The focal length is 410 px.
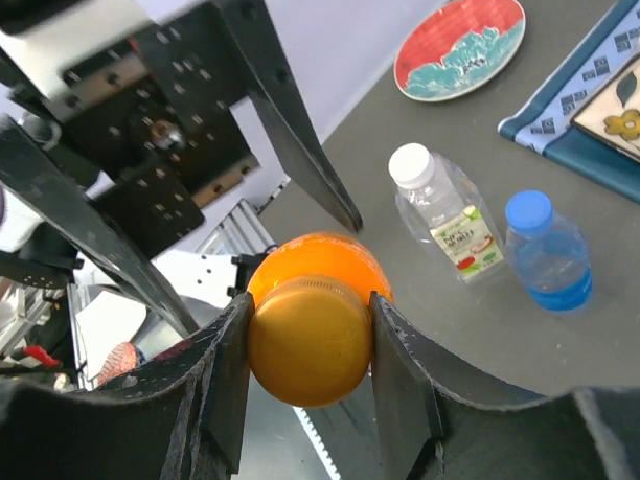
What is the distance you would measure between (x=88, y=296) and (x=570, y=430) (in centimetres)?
124.0

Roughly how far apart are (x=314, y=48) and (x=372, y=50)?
135mm

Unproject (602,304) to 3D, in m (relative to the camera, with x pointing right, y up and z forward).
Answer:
(0.309, -0.071, 0.438)

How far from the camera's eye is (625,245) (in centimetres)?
44.8

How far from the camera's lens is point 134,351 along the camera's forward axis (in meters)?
0.79

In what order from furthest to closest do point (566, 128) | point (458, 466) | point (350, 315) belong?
point (566, 128), point (350, 315), point (458, 466)

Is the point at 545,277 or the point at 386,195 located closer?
the point at 545,277

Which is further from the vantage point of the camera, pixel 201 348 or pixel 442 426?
pixel 201 348

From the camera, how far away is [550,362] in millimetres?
444

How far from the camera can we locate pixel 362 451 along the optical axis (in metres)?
0.52

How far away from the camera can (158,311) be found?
0.18m

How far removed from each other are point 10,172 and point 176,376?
13.7 centimetres

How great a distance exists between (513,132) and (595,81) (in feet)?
0.39

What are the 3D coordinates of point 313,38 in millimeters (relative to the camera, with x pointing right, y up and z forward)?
(-12, 372, 757)

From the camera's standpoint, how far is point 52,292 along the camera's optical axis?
1203 millimetres

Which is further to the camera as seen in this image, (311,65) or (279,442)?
(311,65)

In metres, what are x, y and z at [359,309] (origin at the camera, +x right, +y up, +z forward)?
(0.012, -0.021, 0.127)

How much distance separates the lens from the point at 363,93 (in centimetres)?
82.2

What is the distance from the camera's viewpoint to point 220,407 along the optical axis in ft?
0.30

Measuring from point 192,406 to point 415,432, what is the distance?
43 millimetres

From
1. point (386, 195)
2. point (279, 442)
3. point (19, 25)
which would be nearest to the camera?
point (19, 25)

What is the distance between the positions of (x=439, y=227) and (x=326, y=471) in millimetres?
361

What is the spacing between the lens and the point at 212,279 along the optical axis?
55.0cm
